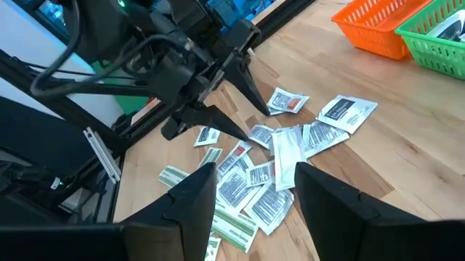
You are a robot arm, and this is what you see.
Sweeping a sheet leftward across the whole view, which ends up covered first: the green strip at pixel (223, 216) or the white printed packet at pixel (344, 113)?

the white printed packet

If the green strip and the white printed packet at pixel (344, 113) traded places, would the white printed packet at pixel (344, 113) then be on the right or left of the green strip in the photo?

left

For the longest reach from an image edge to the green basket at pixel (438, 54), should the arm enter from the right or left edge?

left

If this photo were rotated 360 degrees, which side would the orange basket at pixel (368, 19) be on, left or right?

right

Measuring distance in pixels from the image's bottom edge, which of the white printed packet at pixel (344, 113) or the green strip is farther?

the white printed packet

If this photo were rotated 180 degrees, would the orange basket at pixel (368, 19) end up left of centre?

yes

